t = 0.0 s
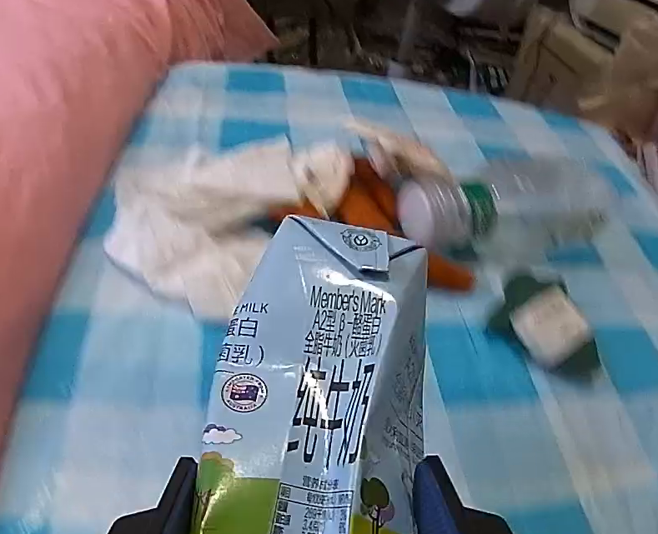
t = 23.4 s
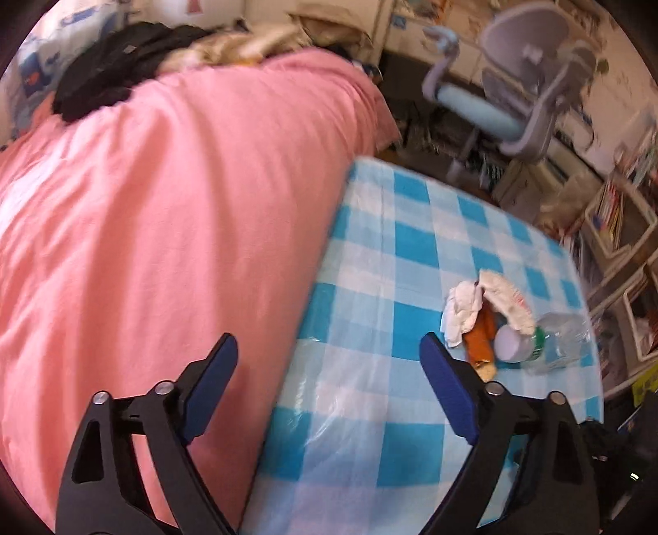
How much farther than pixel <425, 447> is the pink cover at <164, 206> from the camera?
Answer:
28 mm more distance.
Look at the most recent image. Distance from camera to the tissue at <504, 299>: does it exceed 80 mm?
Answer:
Yes.
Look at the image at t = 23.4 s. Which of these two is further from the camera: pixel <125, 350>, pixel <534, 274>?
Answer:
Pixel <534, 274>.
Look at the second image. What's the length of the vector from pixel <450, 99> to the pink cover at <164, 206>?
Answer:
They're about 742 mm apart.
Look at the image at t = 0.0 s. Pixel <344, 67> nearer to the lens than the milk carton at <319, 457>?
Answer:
No.
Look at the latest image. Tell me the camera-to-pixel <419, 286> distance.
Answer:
Looks like 246 mm.
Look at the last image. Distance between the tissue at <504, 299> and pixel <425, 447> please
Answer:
142 mm or so.
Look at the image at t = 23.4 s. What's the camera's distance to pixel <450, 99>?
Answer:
Its depth is about 541 mm.
